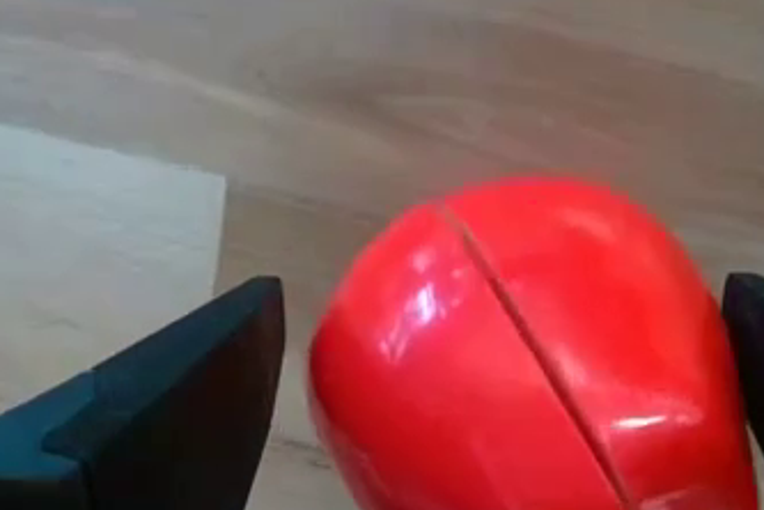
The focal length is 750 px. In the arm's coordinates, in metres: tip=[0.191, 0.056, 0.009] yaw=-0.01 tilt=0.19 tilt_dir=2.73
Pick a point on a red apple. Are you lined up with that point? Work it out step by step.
Red apple: at (531, 373)
Spot straight below the gripper: (515, 307)
Error right in the image ≈ 0.004 m
Error up in the image ≈ 0.004 m
Image right, in the arm's axes = (cos(yaw), sin(yaw)) = (cos(-0.01), sin(-0.01)) = (1.000, -0.010)
Image up, in the arm's axes = (-sin(yaw), cos(yaw)) = (0.010, 1.000)
Move = error right · image right + error up · image up = 0.004 · (1.000, -0.010) + 0.004 · (0.010, 1.000) = (0.004, 0.004) m
Goal = tip + move = (0.191, 0.056) + (0.004, 0.004) = (0.195, 0.060) m
Length of the move = √(0.004² + 0.004²) = 0.006 m
Lined up (within 0.02 m)? 0.006 < 0.02, so yes
